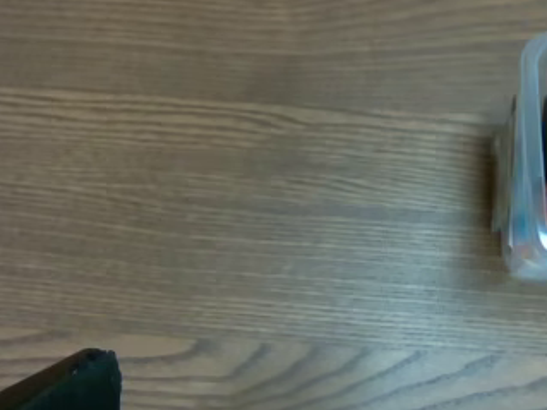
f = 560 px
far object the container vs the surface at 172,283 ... surface at 172,283
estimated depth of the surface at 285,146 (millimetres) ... 387
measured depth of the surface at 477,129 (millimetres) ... 375
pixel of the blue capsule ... not in view
